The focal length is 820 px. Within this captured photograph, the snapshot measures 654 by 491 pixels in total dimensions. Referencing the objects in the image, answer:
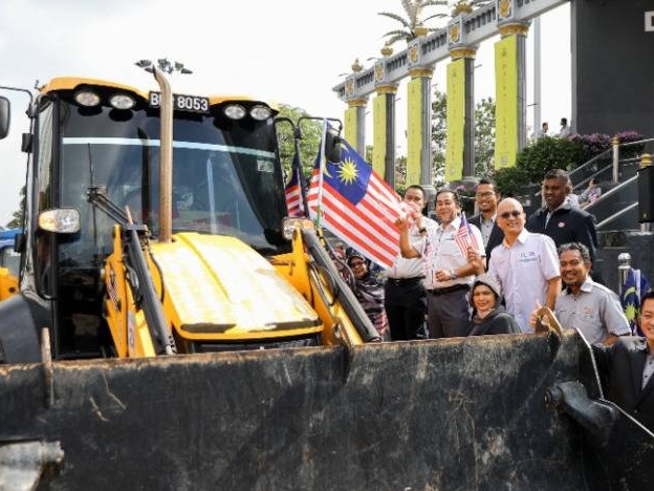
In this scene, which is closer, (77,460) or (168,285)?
(77,460)

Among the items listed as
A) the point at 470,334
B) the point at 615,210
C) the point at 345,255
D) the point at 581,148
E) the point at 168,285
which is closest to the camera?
the point at 168,285

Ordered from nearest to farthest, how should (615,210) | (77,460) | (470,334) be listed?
(77,460), (470,334), (615,210)

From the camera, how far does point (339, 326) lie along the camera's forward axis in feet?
11.3

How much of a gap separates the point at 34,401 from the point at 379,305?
679cm

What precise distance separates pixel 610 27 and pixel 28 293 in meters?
23.2

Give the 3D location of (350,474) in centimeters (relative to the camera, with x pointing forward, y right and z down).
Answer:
(337, 10, 96)

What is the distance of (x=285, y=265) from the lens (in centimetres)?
564

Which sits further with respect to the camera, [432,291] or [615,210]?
[615,210]

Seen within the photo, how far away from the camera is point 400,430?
11.4 feet

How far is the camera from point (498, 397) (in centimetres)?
368

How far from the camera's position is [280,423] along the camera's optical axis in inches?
129

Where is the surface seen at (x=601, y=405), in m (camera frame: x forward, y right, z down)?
(3.72, 1.29, 0.75)

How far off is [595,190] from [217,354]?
53.6 ft

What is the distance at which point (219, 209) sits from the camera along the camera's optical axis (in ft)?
19.4

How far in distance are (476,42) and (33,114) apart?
25.6m

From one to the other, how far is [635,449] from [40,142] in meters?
4.71

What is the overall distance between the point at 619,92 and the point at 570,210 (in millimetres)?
20479

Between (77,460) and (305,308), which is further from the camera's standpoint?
(305,308)

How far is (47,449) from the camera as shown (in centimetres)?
286

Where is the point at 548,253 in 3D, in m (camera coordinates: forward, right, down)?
(5.77, 1.59, 0.05)

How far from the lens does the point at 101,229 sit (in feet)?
18.9

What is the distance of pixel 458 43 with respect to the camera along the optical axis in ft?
101
